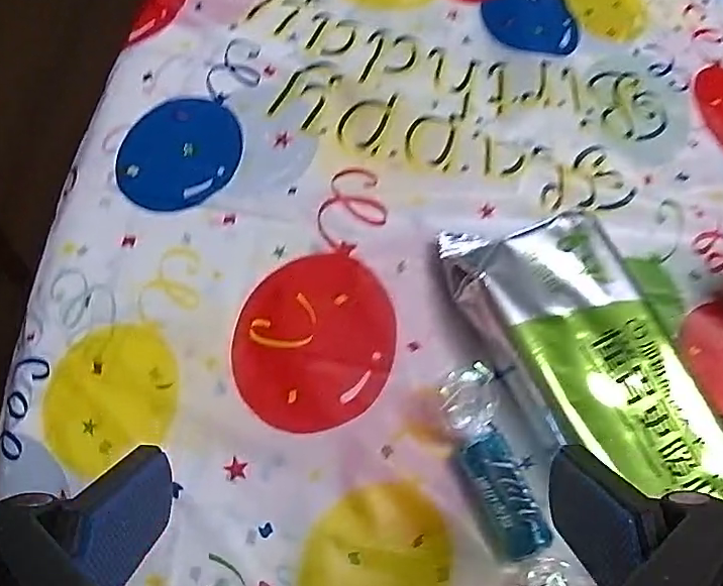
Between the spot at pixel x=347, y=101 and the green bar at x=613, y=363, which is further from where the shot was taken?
spot at pixel x=347, y=101

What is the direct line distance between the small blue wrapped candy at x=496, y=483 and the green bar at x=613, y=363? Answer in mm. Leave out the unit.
44

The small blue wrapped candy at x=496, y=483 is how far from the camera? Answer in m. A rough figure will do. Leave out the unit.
0.19

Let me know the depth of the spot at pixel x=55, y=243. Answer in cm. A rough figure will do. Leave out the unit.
21

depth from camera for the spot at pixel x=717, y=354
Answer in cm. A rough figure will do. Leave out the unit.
22

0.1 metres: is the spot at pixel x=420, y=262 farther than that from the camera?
Yes

